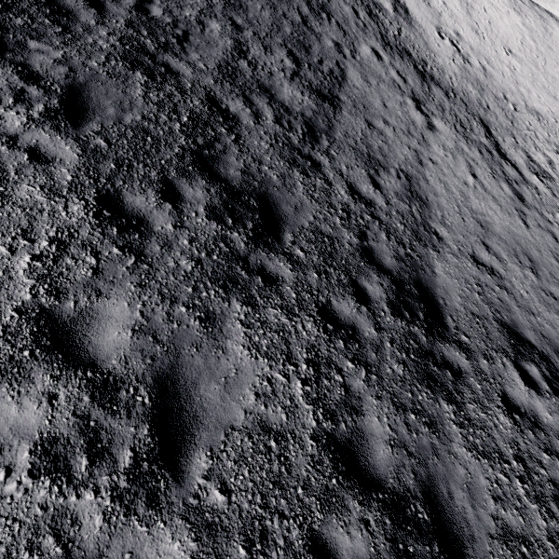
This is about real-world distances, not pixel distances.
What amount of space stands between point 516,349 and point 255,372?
6.40m

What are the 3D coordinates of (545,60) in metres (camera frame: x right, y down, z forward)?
(18.89, -15.58, 21.30)

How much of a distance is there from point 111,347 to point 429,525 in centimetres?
493

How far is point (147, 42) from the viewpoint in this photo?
7.35 metres

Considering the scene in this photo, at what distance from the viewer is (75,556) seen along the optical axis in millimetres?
2790

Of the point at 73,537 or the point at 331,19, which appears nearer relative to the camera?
the point at 73,537

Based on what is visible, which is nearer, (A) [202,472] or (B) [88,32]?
(A) [202,472]

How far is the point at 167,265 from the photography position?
4680 mm

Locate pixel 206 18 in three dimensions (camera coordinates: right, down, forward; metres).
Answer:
(-2.20, -7.86, 9.02)

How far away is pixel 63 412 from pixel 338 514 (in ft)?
11.6

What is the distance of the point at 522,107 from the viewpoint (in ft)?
57.9

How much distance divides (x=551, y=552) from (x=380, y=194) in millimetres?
7729

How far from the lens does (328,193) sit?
7519 millimetres

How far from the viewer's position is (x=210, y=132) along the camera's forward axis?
22.3 feet

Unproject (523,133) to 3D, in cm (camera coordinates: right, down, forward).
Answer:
(1317, -788, 1619)

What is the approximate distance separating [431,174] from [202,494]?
1132cm

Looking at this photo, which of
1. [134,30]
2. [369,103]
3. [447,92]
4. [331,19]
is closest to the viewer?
[134,30]

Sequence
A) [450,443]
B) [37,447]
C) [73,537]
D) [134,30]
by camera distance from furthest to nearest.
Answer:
1. [134,30]
2. [450,443]
3. [37,447]
4. [73,537]

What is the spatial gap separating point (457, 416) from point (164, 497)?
490cm

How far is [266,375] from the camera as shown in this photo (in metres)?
4.40

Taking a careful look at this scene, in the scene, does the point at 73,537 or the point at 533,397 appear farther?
the point at 533,397

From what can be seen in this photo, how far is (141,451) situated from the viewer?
11.1 ft

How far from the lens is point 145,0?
813 cm
